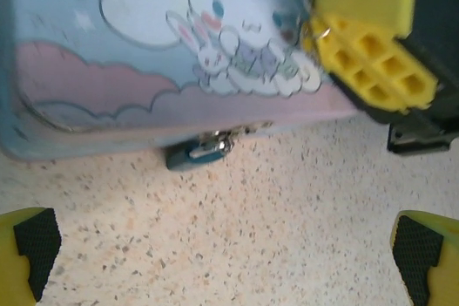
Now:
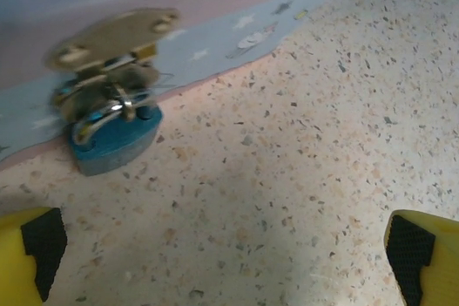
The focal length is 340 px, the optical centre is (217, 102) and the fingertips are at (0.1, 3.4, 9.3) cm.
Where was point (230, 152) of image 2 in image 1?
[234, 184]
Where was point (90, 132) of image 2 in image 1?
[202, 152]
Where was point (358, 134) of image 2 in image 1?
[300, 200]
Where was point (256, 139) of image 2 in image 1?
[248, 182]
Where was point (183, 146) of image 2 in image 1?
[212, 172]
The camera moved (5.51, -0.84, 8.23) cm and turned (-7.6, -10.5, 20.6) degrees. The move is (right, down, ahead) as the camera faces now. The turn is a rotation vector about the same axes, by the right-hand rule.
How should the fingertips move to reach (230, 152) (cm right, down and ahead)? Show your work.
Match in image 1: (234, 184)
Lens distortion: small
With the camera's turn undone = (234, 184) rotated by (7.6, 10.5, -20.6) degrees = (316, 118)
Disparity in x = 316 − 230 = 86 px
Pixels from centre = 316 − 217 = 99 px
Depth = (focal length × move right − pixels from centre × move ahead) / disparity = (340 × 5.51 − 99 × 8.23) / 86 = (1873.4 − 814.77) / 86 = 1058.63 / 86 = 12.3 cm
Right of the camera = (x − centre x) × depth / focal length = (230 − 217) × 12.3 / 340 = 0.5 cm
Down from the camera = (y − centre y) × depth / focal length = (152 − 102) × 12.3 / 340 = 1.8 cm
Offset = (right, down, depth) − fingertips = (0.5, 1.8, 12.3) − (0.1, 3.4, 9.3) = (0.4, -1.6, 3.0) cm
Would the fingertips close on that exact spot? no
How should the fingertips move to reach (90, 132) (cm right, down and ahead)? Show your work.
Match in image 1: (202, 152)
Lens distortion: small
With the camera's turn undone = (202, 152) rotated by (7.6, 10.5, -20.6) degrees = (274, 99)
Disparity in x = 274 − 90 = 184 px
Pixels from centre = 274 − 217 = 57 px
Depth = (focal length × move right − pixels from centre × move ahead) / disparity = (340 × 5.51 − 57 × 8.23) / 184 = (1873.4 − 469.11) / 184 = 1404.29 / 184 = 7.6 cm
Right of the camera = (x − centre x) × depth / focal length = (90 − 217) × 7.6 / 340 = -2.8 cm
Down from the camera = (y − centre y) × depth / focal length = (132 − 102) × 7.6 / 340 = 0.7 cm
Offset = (right, down, depth) − fingertips = (-2.8, 0.7, 7.6) − (0.1, 3.4, 9.3) = (-2.9, -2.7, -1.7) cm
Would the fingertips close on that exact spot? no
